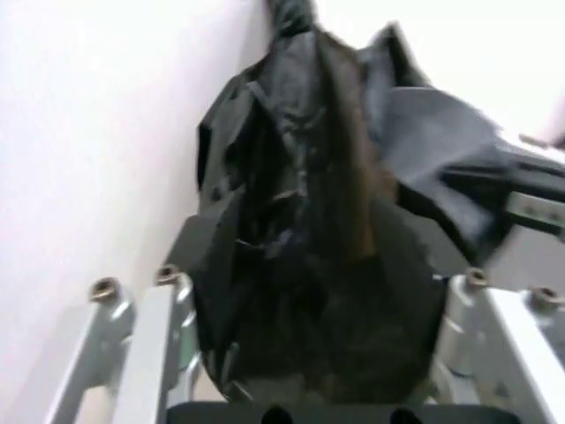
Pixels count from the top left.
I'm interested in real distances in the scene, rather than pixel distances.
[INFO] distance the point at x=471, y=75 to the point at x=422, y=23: 192 millimeters
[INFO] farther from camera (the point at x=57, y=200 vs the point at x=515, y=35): the point at x=515, y=35
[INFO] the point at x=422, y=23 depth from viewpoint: 437 millimeters
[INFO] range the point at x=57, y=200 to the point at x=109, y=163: 49 millimeters
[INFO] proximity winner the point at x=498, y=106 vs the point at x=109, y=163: the point at x=109, y=163
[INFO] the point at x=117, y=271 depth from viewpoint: 301 millimeters
